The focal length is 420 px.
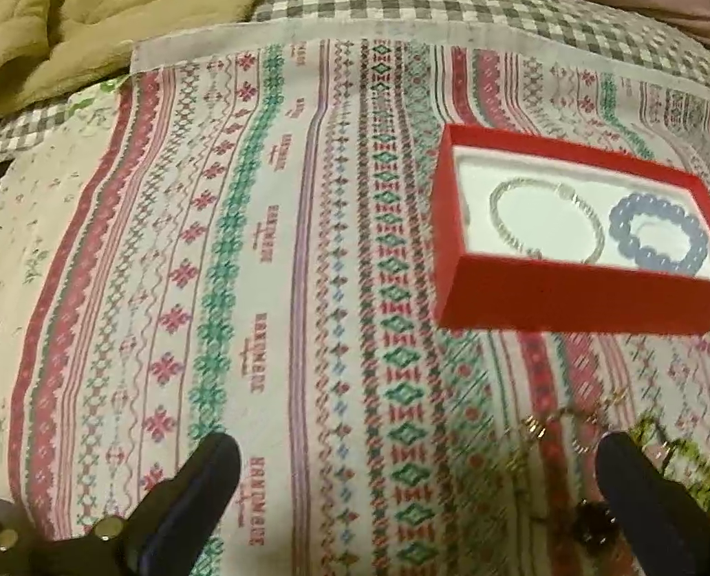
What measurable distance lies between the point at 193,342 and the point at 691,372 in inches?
10.82

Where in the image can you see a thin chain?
(536, 436)

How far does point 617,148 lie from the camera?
0.922 feet

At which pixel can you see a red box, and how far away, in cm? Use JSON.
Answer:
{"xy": [577, 298], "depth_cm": 17.5}

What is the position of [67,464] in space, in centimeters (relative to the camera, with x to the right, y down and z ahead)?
(-16.3, 9.1, 17.9)

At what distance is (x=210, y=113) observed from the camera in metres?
0.332

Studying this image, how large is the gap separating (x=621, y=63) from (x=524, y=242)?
0.323 metres

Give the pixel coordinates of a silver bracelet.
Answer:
(546,219)

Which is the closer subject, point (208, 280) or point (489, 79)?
point (208, 280)

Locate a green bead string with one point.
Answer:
(680, 463)

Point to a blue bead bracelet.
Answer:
[658,233]

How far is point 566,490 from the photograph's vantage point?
15.8 cm

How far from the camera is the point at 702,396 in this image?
0.175 m

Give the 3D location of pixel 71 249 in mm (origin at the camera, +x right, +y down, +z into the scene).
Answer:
(-211, -32, 261)

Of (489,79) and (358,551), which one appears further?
(489,79)

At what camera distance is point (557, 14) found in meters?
0.359

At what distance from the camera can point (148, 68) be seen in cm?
32.1

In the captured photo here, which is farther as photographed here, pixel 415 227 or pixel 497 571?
pixel 415 227

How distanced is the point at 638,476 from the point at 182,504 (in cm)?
10.1

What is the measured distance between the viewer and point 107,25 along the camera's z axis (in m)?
0.357

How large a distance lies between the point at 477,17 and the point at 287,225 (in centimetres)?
29.5

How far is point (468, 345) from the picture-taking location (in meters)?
0.199
